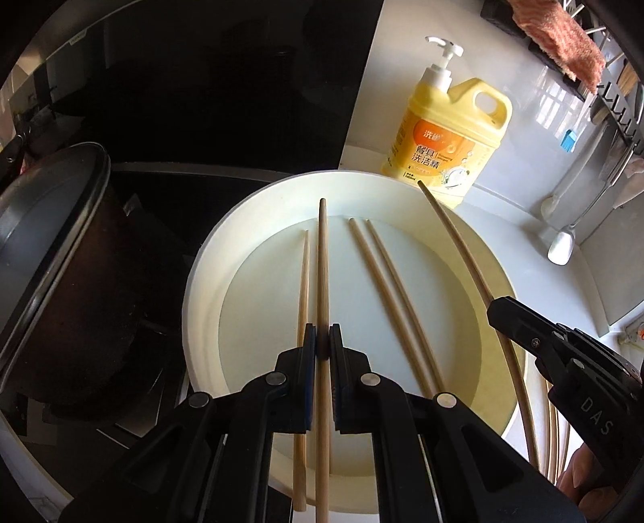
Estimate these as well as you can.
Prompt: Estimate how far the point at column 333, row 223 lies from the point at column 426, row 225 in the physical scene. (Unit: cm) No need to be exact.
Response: The 3D distance between the point at column 426, row 225 and the point at column 333, row 223 comes to 11 cm.

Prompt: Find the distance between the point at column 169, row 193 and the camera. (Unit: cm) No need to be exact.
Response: Seen from the camera, the point at column 169, row 193 lies at a depth of 29 cm.

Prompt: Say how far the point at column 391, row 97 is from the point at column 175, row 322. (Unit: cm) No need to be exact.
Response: The segment joining the point at column 391, row 97 and the point at column 175, row 322 has a length of 38 cm.

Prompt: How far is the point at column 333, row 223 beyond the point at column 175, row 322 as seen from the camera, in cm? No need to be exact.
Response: With the point at column 175, row 322 set to zero depth, the point at column 333, row 223 sits at 11 cm.

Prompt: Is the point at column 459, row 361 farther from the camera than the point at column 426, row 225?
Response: No.

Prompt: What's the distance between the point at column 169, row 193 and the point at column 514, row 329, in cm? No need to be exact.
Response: Straight-line distance, the point at column 169, row 193 to the point at column 514, row 329: 40 cm.

